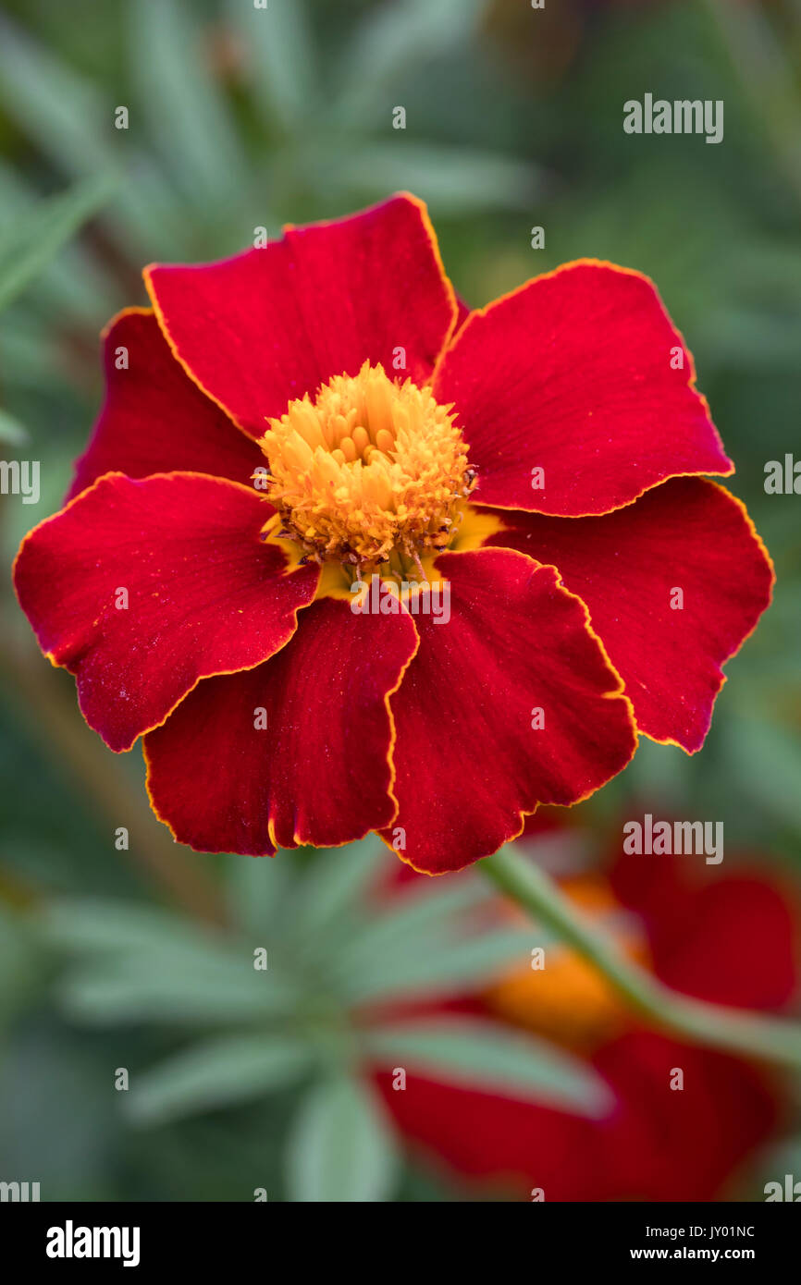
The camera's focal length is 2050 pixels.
How far should the jaws open to grab the flower disc florets at column 368, row 471? -> 1.2 cm.
How far should the jaws open to grab the red marigold flower at column 412, row 499? -> 4.2 cm.
How far should the jaws open to grab the green leaf at column 490, row 1061? -> 0.5 cm.
